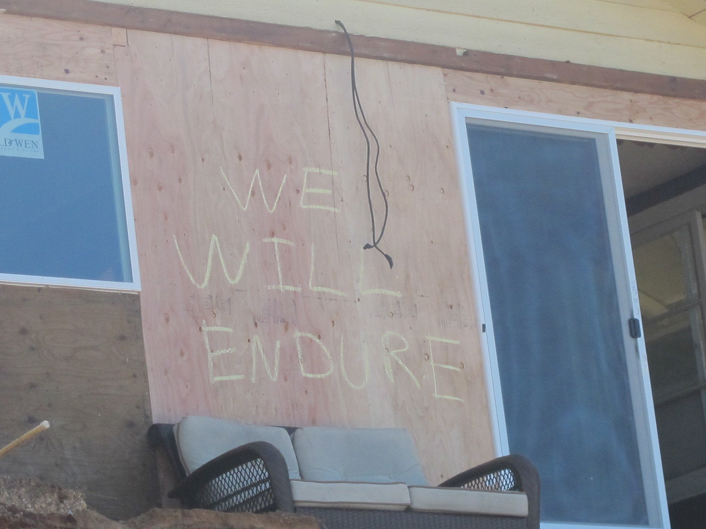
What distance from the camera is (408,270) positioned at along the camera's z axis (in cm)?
1854

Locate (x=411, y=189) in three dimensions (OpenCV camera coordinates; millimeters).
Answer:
(292, -376, 18806)

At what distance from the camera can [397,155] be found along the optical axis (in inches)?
742

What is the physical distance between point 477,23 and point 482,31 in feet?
0.16

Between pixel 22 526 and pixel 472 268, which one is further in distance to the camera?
pixel 472 268

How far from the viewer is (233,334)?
57.0ft

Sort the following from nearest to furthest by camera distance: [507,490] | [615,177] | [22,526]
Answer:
[22,526]
[507,490]
[615,177]

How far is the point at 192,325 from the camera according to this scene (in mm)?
17177

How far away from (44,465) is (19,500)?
3.32 feet

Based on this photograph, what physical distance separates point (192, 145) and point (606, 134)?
3.13 metres

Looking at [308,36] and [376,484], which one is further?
[308,36]

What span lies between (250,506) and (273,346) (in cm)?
223

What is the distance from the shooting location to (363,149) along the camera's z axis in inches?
735

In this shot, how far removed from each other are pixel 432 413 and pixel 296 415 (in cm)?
95

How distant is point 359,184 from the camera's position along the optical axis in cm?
1855

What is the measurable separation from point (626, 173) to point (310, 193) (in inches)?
229

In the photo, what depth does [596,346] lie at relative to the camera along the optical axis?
1940cm

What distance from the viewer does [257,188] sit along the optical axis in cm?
1800

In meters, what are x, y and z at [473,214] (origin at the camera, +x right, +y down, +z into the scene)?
(0.61, -0.25, 19.05)

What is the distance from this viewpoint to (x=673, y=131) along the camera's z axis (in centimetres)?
2063

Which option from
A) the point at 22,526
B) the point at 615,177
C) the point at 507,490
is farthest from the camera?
the point at 615,177

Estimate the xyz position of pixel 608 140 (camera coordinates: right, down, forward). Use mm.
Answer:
(1353, -656, 20061)
